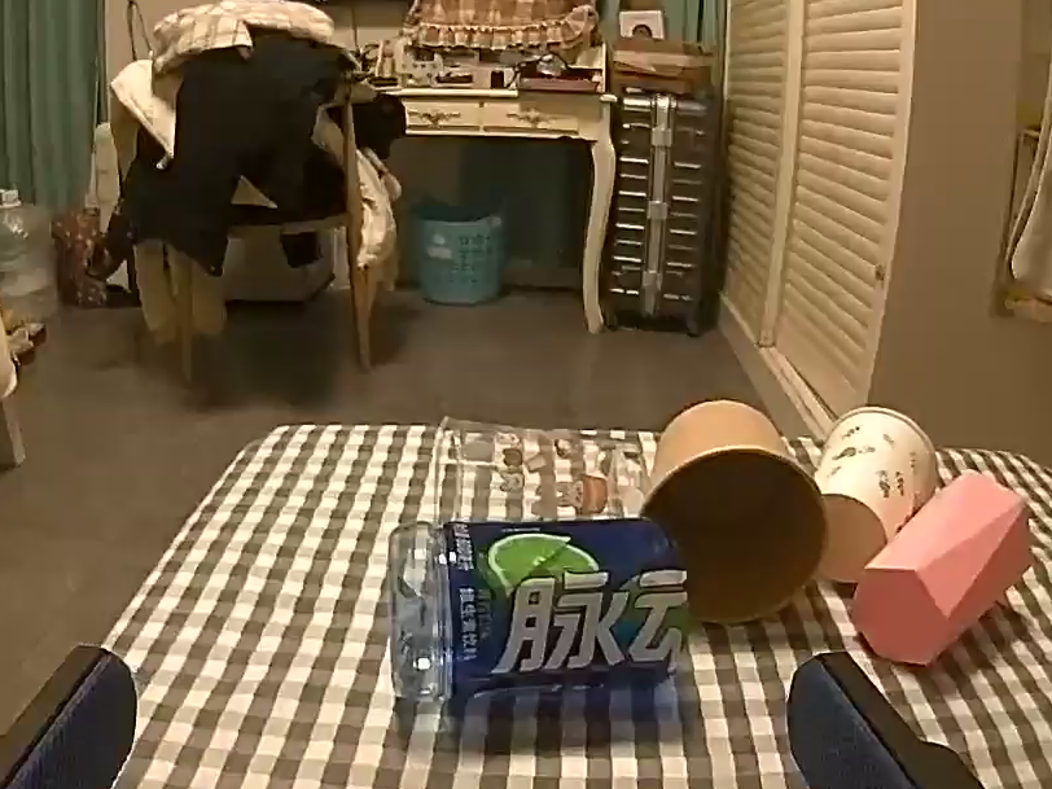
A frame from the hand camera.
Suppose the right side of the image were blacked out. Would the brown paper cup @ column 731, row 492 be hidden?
Yes.
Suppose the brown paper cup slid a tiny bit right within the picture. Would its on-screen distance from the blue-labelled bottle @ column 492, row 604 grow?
Yes.
